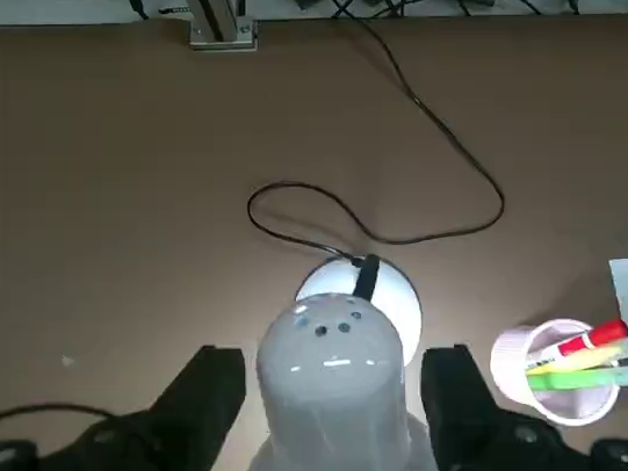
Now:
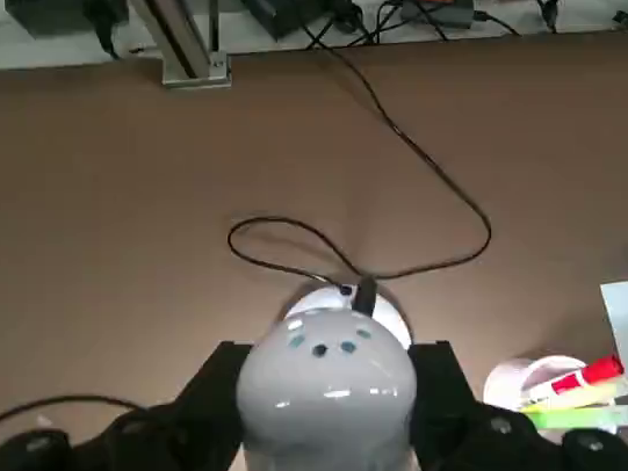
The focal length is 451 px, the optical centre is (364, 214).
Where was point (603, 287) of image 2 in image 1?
[611, 262]
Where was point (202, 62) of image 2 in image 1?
[230, 26]
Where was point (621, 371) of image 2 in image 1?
[627, 334]
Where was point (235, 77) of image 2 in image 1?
[261, 42]
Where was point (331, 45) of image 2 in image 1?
[356, 15]
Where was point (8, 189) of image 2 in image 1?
[39, 141]
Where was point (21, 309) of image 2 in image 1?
[49, 255]
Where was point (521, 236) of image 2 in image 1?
[534, 209]
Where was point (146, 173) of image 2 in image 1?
[172, 131]
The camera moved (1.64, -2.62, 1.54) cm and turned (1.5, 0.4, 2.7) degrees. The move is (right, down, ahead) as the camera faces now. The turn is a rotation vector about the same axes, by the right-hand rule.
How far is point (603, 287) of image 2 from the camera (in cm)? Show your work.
Same point in image 1: (611, 262)
Lens distortion: small
Corrected for the turn = (611, 262) rotated by (-1.5, -0.4, -2.7) degrees = (610, 262)
Shift in y = 262 - 287 = -25 px
Pixels from centre = 262 - 214 = 48 px
Depth = (focal length * move down - pixels from centre * move ahead) / shift = (451 * (-2.62) - 48 * 1.54) / (-25) = (-1181.62 - 73.92) / (-25) = -1255.54 / (-25) = 50.2 cm
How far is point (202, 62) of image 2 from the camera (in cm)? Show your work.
Same point in image 1: (230, 26)
Lens distortion: small
Corrected for the turn = (230, 26) rotated by (-1.5, -0.4, -2.7) degrees = (220, 46)
Shift in x = 220 - 202 = 18 px
Pixels from centre = 220 - 364 = -144 px
Depth = (focal length * move right - pixels from centre * move ahead) / shift = (451 * 1.64 - (-144) * 1.54) / 18 = (739.64 - (-221.76)) / 18 = 961.4 / 18 = 53.4 cm
